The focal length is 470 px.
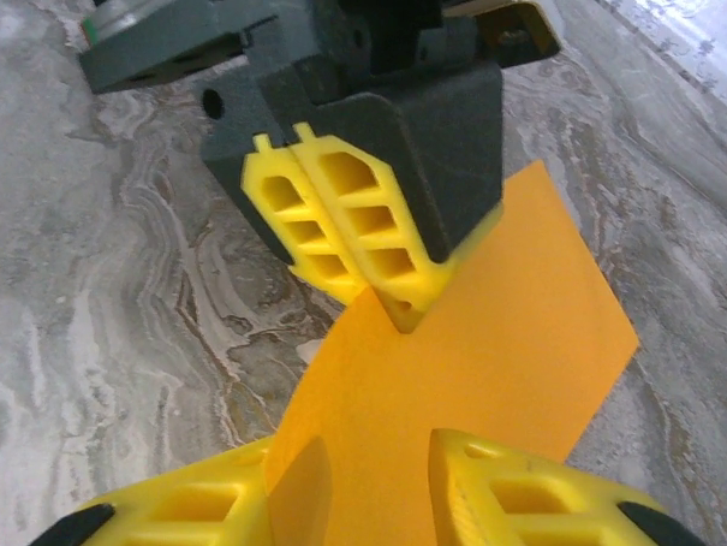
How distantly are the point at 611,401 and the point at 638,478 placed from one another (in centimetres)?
3.0

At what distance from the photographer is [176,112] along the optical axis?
0.21 metres

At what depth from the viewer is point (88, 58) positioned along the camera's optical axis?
0.334 feet

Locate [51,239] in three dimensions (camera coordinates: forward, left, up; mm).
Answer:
(159, 107, 11)

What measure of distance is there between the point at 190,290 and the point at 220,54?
9.2 centimetres

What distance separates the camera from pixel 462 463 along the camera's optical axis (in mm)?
75

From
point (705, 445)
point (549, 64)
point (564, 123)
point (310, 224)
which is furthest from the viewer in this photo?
point (549, 64)

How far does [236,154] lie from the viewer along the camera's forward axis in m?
0.10

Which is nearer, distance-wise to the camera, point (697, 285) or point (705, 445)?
point (705, 445)

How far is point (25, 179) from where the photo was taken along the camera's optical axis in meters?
0.17

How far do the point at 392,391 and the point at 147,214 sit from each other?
117 millimetres

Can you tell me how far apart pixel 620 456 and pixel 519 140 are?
0.575ft

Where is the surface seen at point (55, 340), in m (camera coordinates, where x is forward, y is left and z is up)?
(0.143, 0.095, -0.021)

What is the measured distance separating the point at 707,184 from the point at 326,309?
0.29m

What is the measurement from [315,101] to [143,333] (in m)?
0.11

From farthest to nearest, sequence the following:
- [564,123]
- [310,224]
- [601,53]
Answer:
[601,53] > [564,123] > [310,224]

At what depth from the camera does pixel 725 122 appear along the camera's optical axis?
0.37 m

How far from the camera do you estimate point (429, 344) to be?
0.433 feet

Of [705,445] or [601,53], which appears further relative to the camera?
[601,53]

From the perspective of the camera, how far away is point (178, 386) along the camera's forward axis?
147 mm

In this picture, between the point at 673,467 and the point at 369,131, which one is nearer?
the point at 369,131

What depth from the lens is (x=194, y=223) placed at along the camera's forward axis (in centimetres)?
17.9

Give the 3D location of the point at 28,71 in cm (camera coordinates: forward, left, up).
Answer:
(19.3, 13.9, 8.4)
